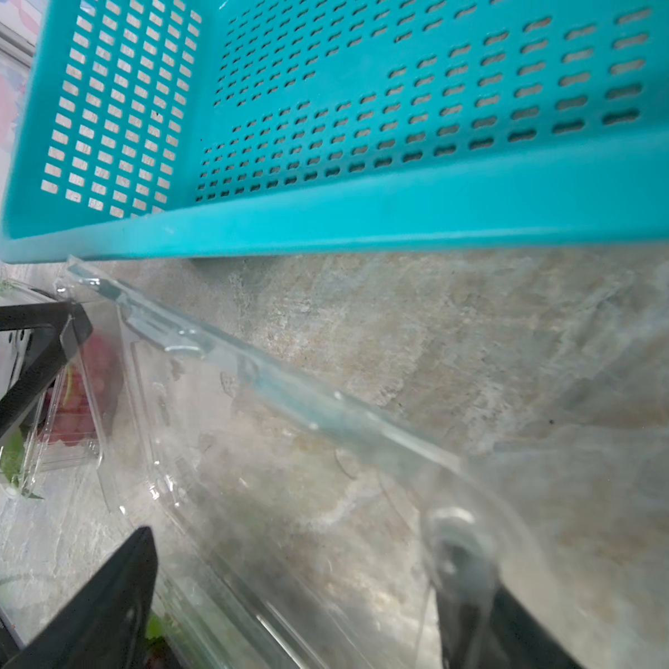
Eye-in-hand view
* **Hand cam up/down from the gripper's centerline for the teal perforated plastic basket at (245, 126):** up
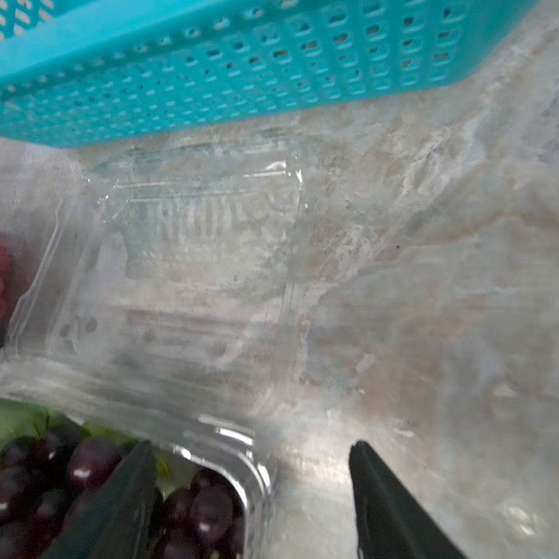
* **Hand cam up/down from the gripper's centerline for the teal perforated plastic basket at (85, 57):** up
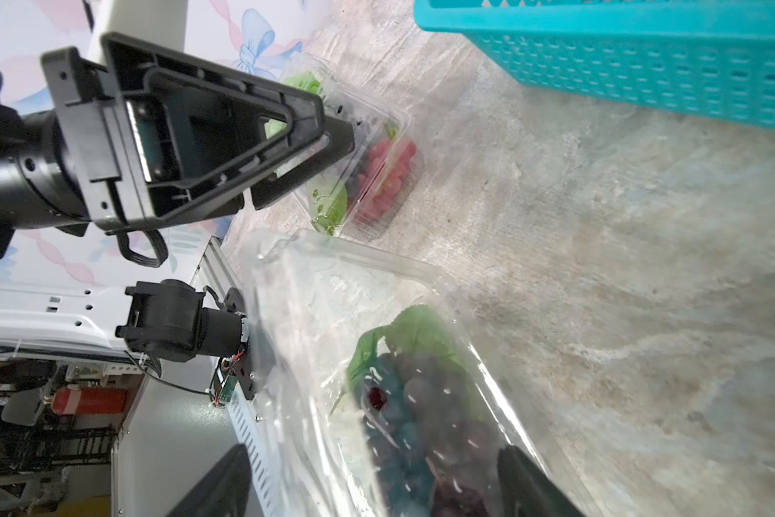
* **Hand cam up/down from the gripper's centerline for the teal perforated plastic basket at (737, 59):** up
